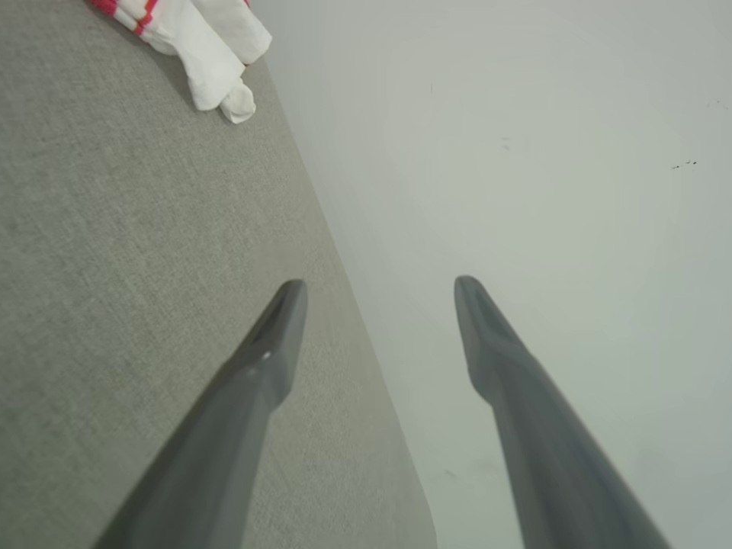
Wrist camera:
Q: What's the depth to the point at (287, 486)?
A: about 246 mm
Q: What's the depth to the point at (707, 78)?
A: about 459 mm
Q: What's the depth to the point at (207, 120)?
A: about 245 mm
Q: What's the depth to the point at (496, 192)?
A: about 579 mm
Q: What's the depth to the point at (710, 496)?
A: about 817 mm
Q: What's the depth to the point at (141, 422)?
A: about 166 mm
